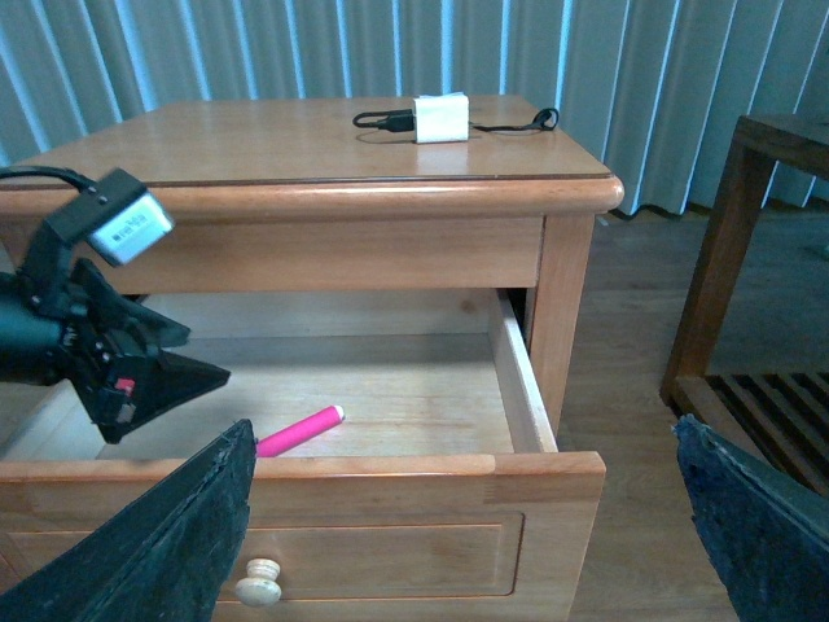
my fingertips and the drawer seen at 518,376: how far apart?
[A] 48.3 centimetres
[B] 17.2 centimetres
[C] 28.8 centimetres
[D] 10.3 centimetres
[C]
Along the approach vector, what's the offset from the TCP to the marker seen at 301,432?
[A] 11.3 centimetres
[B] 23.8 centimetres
[B]
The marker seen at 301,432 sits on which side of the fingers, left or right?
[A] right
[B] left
[B]
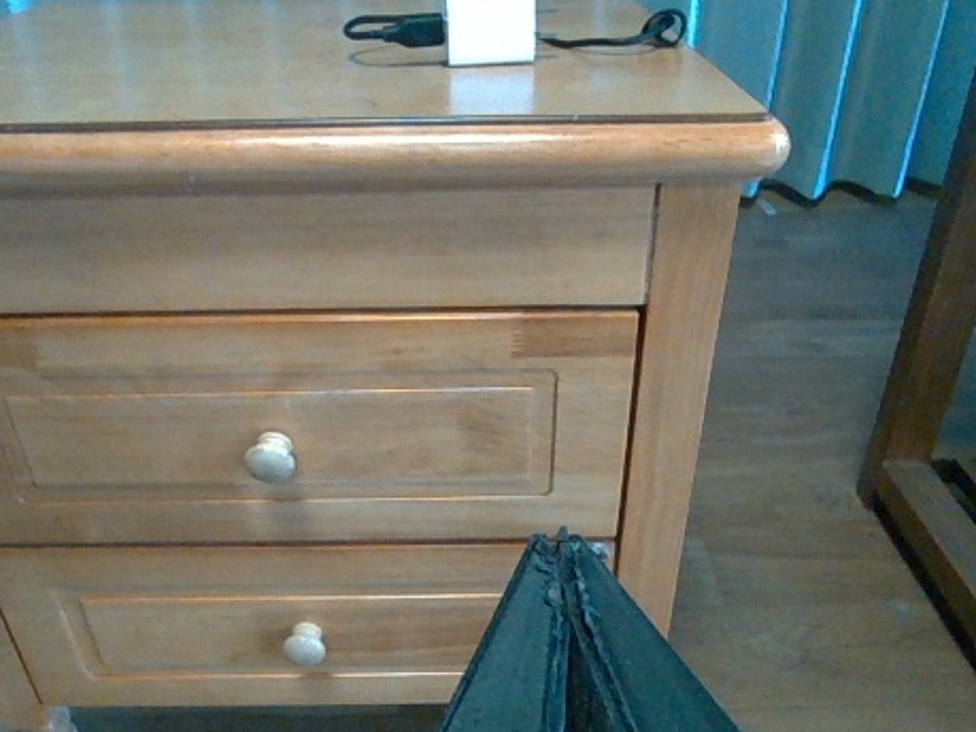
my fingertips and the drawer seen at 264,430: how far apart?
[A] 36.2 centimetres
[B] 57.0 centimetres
[A]
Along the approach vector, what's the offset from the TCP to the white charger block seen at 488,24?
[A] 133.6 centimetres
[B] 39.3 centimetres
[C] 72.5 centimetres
[B]
